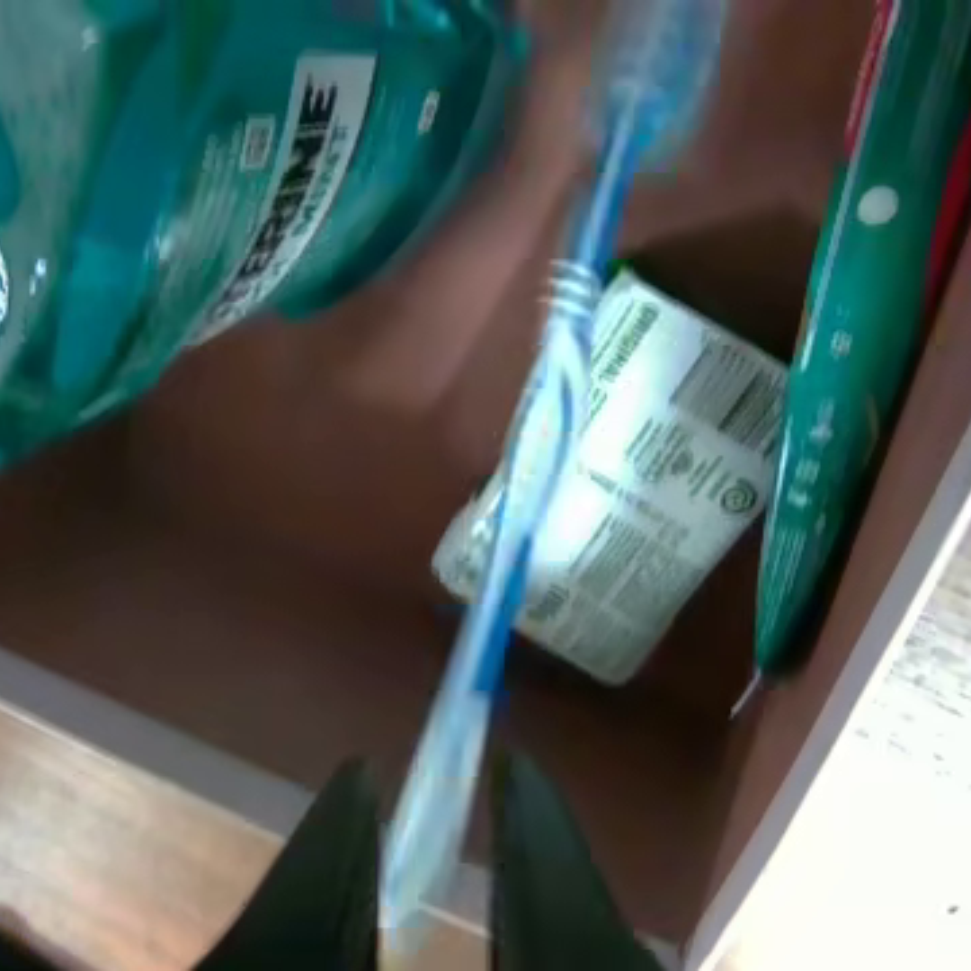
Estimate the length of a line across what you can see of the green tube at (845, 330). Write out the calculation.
Actual size ≈ 1.8 cm
Edges: (806, 320), (916, 348)
Size in the image = √((916 - 806)² + (348 - 320)²) = 114 px
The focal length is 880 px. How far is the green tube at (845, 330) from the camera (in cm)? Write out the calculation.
Distance = focal length × actual size / size in the image = 880 × 1.8 / 114 = 13.9 cm
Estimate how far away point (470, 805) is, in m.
0.18
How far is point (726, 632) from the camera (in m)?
0.21
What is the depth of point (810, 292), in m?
0.15
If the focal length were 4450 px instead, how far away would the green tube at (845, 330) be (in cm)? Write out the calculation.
Distance = focal length × actual size / size in the image = 4450 × 1.8 / 114 = 70.3 cm
